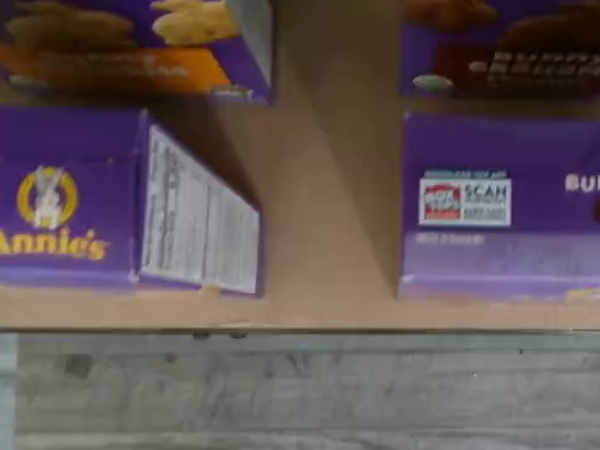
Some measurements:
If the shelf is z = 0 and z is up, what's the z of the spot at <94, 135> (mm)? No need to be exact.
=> Its height is 199 mm.
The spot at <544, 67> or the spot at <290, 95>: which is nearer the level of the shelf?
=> It's the spot at <290, 95>.
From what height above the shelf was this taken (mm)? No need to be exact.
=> The camera is at 400 mm.
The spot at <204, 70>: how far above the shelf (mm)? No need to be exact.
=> It's 56 mm up.
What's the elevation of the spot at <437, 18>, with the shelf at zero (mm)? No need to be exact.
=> Its height is 103 mm.
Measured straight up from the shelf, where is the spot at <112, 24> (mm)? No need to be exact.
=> Its height is 105 mm.
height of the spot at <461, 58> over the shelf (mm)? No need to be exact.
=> It's 61 mm up.
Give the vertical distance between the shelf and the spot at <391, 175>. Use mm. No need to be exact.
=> It's 0 mm up.
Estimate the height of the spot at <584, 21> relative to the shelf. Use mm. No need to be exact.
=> Its height is 103 mm.
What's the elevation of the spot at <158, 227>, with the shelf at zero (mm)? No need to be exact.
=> It's 183 mm up.
